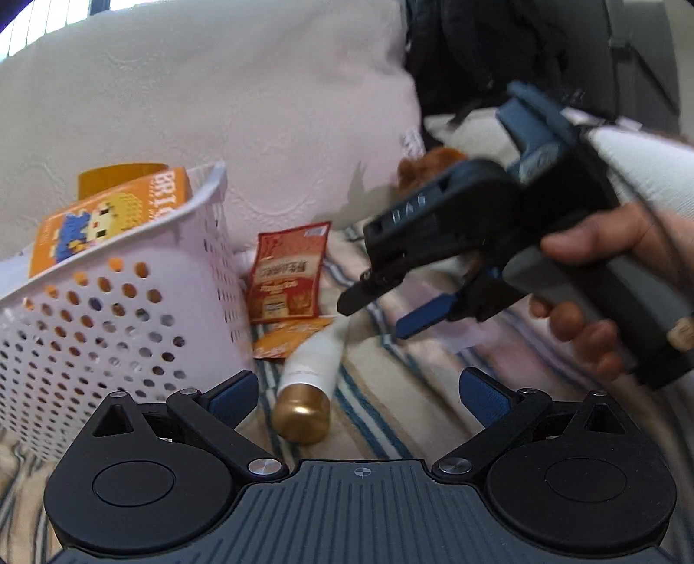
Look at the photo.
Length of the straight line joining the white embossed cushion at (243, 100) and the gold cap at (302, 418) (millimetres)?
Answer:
roughly 406mm
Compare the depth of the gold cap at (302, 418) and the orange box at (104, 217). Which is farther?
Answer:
The gold cap is more distant.
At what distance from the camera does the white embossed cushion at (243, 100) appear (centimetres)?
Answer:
Around 36.9cm.
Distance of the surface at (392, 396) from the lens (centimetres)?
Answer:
The surface at (392, 396) sits about 22.8cm away.
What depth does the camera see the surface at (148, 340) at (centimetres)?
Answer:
14.4cm from the camera.
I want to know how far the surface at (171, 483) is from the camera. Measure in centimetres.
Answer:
5.0cm or so.
